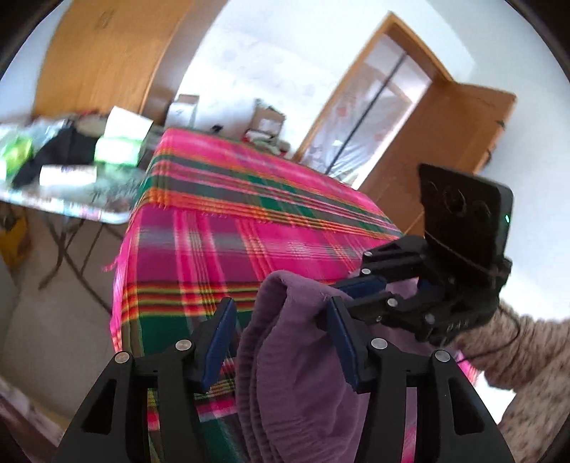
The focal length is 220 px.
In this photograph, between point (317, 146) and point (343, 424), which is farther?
point (317, 146)

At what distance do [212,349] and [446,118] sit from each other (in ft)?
6.49

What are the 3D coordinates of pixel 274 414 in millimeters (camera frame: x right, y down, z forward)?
(-6, 101, 102)

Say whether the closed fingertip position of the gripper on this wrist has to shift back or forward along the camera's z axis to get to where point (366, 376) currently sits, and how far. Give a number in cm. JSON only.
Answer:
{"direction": "back", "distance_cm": 6.6}

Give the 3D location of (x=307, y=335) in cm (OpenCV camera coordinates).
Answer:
(1.5, 5.5, 12.4)

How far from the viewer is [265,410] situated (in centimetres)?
10.2

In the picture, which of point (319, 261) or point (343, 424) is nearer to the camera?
point (343, 424)

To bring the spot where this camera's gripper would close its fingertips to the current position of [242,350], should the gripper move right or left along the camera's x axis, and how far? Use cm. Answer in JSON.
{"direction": "left", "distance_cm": 2.5}

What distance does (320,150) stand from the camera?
1.82 metres

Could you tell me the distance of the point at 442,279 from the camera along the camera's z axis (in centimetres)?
13.6

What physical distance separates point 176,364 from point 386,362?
7.6 centimetres

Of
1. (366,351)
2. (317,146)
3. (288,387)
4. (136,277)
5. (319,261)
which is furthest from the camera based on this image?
(317,146)

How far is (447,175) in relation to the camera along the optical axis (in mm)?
127

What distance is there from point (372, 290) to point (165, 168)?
0.30 metres

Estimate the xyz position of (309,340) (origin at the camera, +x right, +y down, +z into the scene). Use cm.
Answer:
(1.6, 5.9, 12.5)

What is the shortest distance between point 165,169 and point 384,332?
353 mm

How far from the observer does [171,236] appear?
19.5cm

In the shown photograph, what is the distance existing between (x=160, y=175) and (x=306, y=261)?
8.94 inches

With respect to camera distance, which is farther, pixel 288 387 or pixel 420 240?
pixel 420 240

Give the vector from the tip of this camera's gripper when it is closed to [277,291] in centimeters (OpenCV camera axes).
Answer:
(-0.3, -0.8, -0.8)

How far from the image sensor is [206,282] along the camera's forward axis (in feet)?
0.59

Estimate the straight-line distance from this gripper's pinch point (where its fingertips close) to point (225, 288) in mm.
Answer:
75

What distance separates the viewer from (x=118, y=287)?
0.604 feet

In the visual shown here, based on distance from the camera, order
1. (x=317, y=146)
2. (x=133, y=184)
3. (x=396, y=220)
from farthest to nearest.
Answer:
(x=317, y=146), (x=396, y=220), (x=133, y=184)

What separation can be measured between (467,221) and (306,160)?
6.219ft

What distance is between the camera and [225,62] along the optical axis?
1005 millimetres

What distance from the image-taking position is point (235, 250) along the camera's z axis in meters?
0.23
